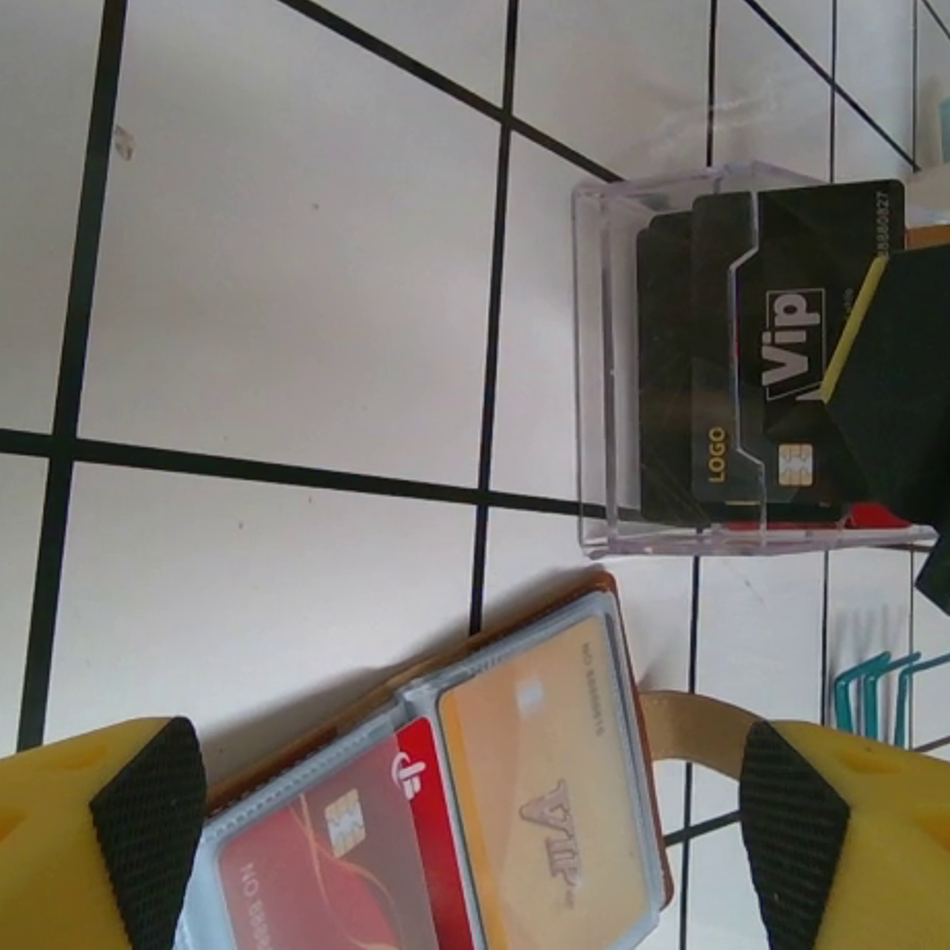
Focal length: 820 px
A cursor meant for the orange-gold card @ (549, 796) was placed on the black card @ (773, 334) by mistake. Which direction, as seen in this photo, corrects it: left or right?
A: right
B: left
B: left
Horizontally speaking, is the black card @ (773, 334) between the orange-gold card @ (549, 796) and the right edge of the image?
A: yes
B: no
A: yes
